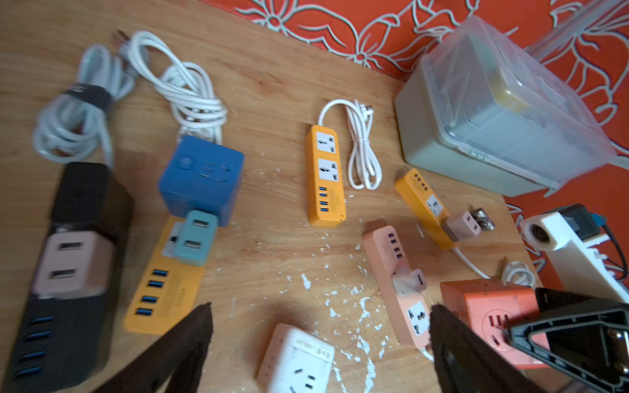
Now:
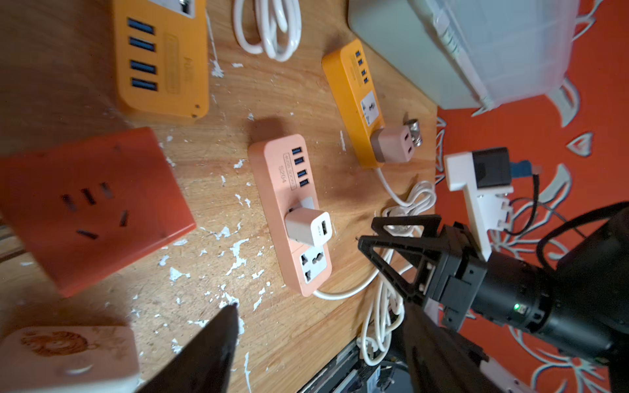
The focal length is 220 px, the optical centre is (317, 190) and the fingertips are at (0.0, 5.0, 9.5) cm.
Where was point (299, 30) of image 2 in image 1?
[380, 173]
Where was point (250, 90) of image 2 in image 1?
[358, 207]
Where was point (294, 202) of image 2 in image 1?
[396, 268]
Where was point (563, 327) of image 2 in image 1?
out of view
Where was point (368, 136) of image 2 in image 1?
[438, 224]
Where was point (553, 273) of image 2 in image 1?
out of view
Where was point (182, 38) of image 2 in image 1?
[334, 189]
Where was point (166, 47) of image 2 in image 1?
[330, 193]
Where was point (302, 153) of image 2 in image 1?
[394, 236]
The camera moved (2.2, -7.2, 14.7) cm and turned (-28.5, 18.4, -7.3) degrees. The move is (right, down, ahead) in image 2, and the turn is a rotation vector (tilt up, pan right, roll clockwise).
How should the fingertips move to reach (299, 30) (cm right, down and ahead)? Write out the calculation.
In image 1: (380, 173)
Lens distortion: small, but non-square pixels can throw off triangulation
Depth ~ 20.2 cm
Right of the camera ~ -1.7 cm
Down from the camera ~ -13.7 cm
From the fingertips = (right, down, depth) - fingertips = (-1.7, -13.7, 20.2) - (0.0, 5.0, 9.5) = (-1.7, -18.7, 10.7) cm
Between the fingers? no
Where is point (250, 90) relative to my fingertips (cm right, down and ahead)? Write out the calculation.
In image 1: (358, 207)
Lens distortion: small
Corrected for the turn = (358, 207) rotated by (28.5, -18.4, 7.3) degrees = (291, 92)
Disparity in x = 291 - 250 = 41 px
Pixels from centre = 291 - 317 = -26 px
Depth = (focal length * move right - pixels from centre * move ahead) / disparity = (220 * 2.2 - (-26) * 14.7) / 41 = (484 - (-382.2)) / 41 = 866.2 / 41 = 21.1 cm
Right of the camera ~ -6.5 cm
Down from the camera ~ -8.9 cm
From the fingertips = (right, down, depth) - fingertips = (-6.5, -8.9, 21.1) - (0.0, 5.0, 9.5) = (-6.5, -13.9, 11.6) cm
Between the fingers? no
